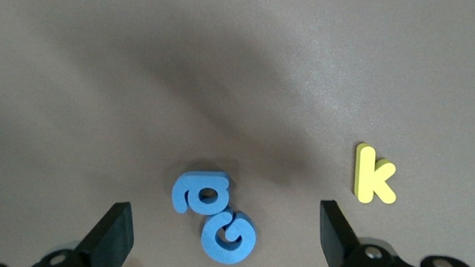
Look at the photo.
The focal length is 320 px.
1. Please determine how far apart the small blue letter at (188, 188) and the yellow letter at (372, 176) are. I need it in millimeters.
around 105 millimeters
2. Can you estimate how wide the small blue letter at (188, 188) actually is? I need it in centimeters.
around 3.2 centimeters
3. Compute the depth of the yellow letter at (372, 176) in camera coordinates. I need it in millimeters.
around 181 millimeters
